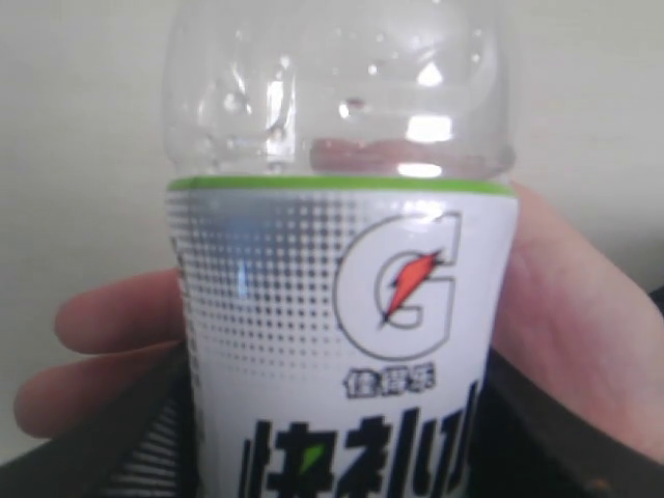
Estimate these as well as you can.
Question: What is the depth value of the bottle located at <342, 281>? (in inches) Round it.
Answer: 3 in

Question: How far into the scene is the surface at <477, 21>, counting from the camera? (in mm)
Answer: 272 mm

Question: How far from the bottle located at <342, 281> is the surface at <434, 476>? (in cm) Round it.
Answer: 4 cm

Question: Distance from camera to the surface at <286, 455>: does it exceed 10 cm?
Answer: no

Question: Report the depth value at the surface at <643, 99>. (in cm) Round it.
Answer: 27 cm

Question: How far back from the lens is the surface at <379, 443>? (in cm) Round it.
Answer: 8 cm

